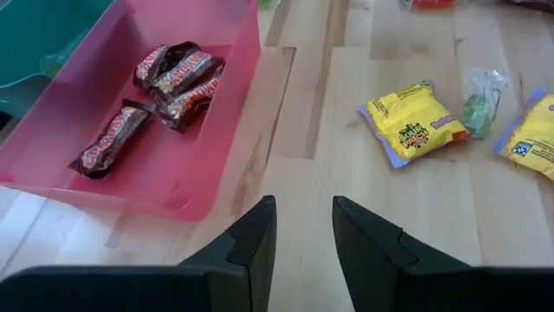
If I nudge the yellow packet located at (414,125) horizontally to increase its separation from the gripper, does it move right or left?
=> right
On which side should I place a label so it stays clear of the pink bin located at (162,180), right or left?
=> right
Would nudging the yellow packet located at (414,125) a little to the left in the camera's view make the gap between the yellow packet located at (414,125) and the gripper larger or smaller?
=> smaller
